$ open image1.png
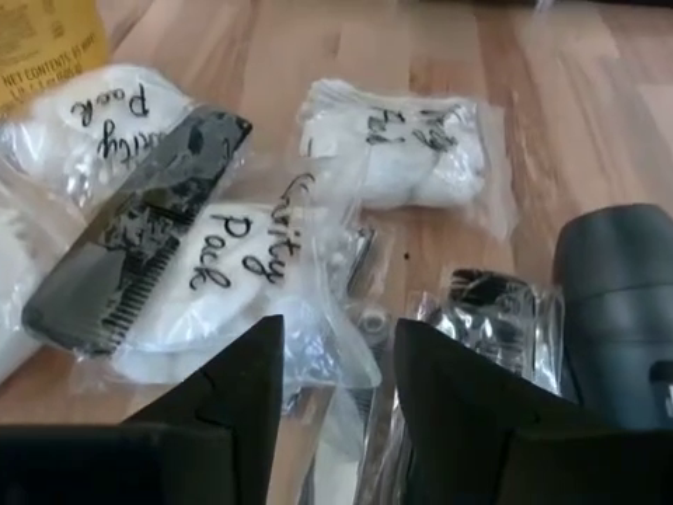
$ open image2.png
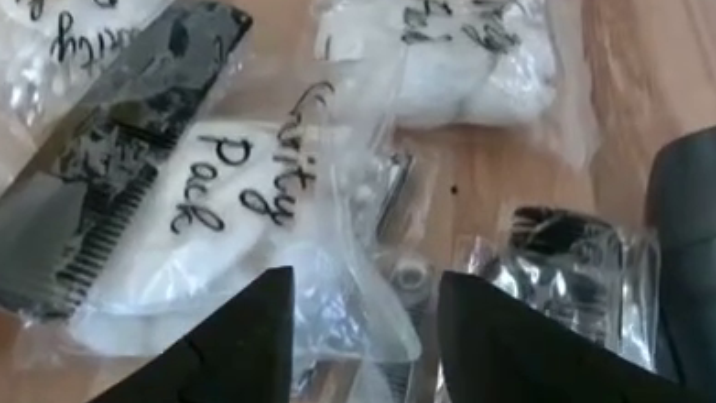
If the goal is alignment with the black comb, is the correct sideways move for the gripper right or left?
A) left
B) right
A)
